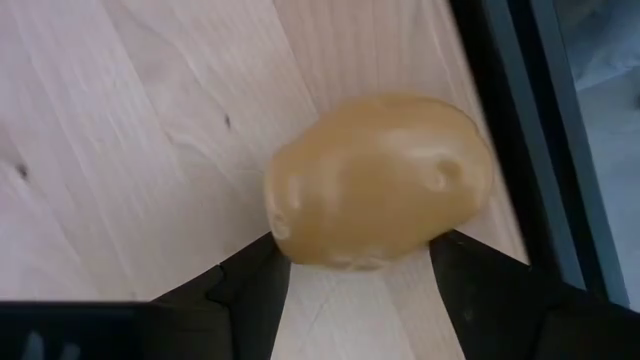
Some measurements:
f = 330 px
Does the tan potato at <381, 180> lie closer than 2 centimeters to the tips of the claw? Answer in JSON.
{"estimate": false}
